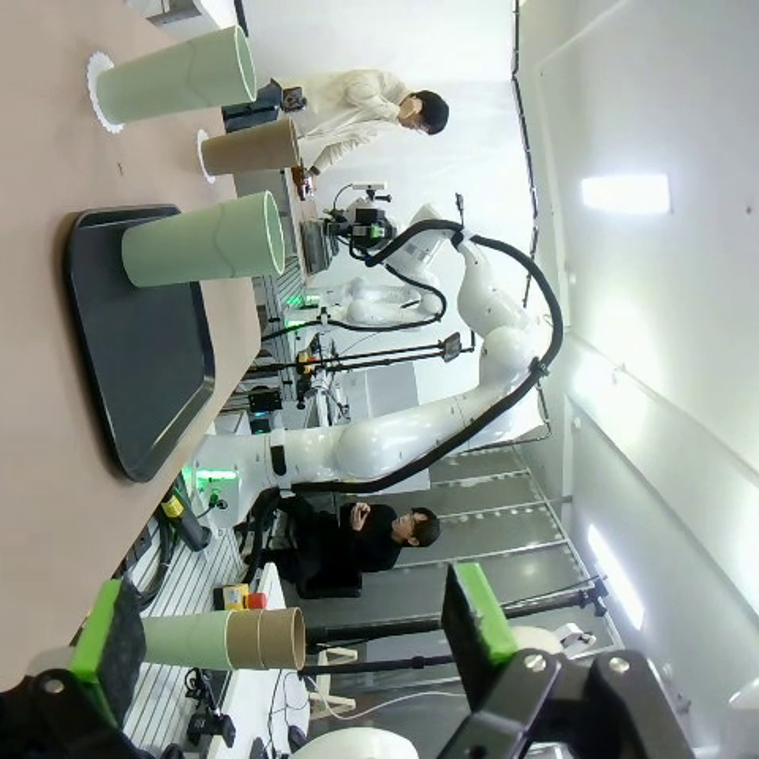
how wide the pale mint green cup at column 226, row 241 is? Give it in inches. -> 2.7
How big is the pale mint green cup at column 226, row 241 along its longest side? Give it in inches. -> 6.6
